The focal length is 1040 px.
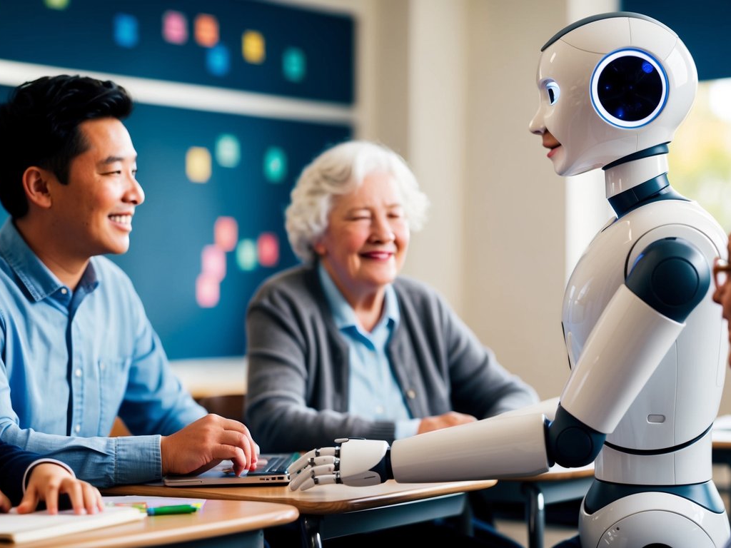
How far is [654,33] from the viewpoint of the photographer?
5.41 ft

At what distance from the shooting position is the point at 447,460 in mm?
1578

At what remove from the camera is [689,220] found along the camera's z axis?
160 cm

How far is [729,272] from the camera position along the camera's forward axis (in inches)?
51.5

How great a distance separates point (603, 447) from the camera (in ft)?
5.55

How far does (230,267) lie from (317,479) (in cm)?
335

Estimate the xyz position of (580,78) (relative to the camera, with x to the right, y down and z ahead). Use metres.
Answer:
(0.34, -0.31, 1.65)

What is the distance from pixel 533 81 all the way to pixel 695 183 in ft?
3.06

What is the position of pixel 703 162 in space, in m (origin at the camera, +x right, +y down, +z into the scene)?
(1.63, -0.54, 5.05)

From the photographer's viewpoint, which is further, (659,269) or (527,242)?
(527,242)

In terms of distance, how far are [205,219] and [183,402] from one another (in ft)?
7.85

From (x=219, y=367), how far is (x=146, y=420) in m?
2.43

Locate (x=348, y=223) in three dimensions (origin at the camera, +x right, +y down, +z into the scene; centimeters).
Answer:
(-5, -14, 283)

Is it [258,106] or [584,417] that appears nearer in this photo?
[584,417]

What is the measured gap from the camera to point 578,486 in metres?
2.27

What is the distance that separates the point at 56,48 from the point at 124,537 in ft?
11.3

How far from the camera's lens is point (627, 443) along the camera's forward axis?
1644 millimetres

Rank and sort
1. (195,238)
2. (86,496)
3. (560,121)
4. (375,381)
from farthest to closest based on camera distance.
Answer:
(195,238) → (375,381) → (560,121) → (86,496)

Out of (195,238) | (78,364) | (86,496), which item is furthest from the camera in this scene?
(195,238)

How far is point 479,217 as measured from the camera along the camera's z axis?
5.34m

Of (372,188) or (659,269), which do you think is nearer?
(659,269)

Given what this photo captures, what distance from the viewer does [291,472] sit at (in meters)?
1.70

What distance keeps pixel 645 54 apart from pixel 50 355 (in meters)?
1.30
